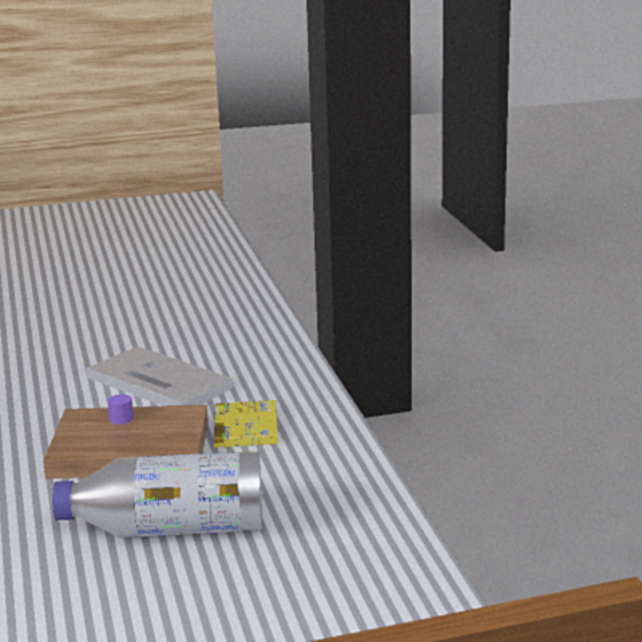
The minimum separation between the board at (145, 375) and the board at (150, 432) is 0.8in.
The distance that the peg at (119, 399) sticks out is 0.8in.
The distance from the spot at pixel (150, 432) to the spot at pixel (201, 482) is 6.6in.
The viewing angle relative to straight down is 68 degrees.
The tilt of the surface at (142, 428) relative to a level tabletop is 0 degrees.
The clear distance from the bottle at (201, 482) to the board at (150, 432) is 2.3in.
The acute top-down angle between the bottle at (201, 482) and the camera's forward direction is 89 degrees.
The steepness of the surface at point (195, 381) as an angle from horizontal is 0 degrees.
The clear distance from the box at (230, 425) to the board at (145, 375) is 0.9in.
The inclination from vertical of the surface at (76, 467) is 0 degrees.
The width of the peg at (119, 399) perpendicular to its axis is 0.9in.
